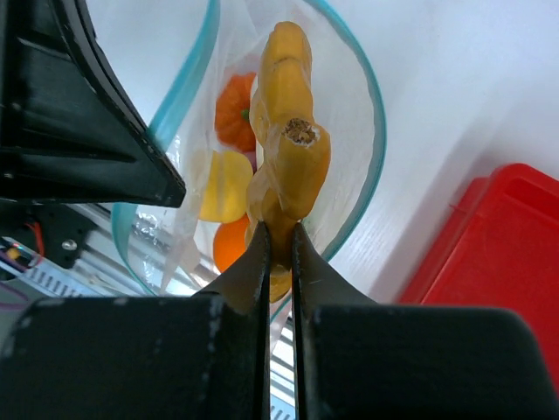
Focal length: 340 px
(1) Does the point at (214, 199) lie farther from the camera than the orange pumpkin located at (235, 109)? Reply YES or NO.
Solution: NO
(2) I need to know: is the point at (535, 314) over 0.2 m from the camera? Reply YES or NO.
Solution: YES
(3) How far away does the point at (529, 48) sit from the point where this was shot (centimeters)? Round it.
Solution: 38 cm
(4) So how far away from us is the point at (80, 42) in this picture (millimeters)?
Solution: 124 mm
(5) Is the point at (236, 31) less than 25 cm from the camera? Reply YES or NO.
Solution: NO
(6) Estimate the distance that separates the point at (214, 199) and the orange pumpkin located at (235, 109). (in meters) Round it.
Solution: 0.12 m
